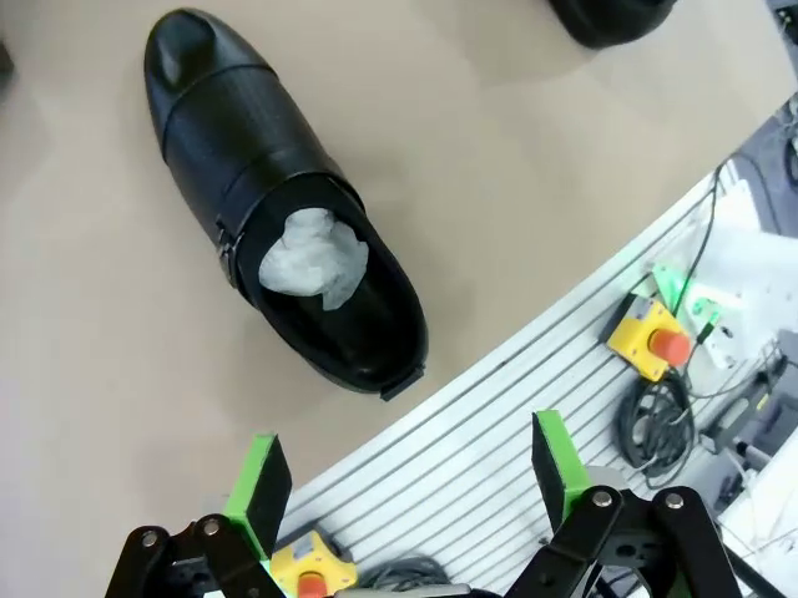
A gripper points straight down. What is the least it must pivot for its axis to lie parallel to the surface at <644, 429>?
Roughly 83°
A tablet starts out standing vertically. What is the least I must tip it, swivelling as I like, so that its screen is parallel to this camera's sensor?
Roughly 74°
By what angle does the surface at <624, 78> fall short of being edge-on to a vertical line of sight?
Roughly 90°
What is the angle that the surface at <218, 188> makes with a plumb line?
Roughly 47°
